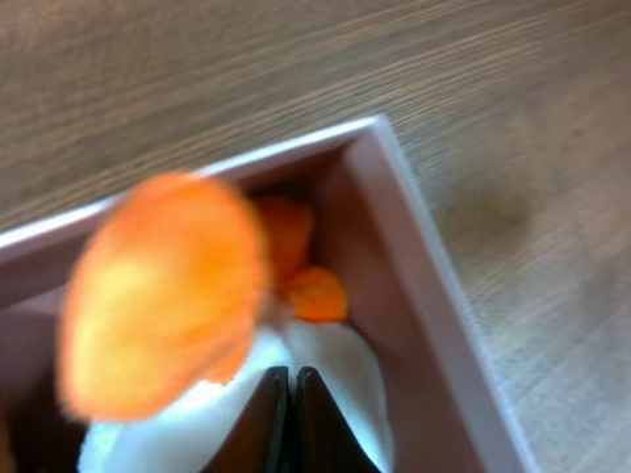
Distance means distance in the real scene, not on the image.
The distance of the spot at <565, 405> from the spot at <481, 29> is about 20 cm.
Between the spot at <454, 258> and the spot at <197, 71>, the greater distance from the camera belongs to the spot at <454, 258>.
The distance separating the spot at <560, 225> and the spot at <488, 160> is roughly 6 cm.
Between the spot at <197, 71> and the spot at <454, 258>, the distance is 14 cm.
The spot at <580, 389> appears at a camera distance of 23 cm.
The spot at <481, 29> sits 23 cm from the camera.
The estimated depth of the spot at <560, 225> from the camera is 24 cm.
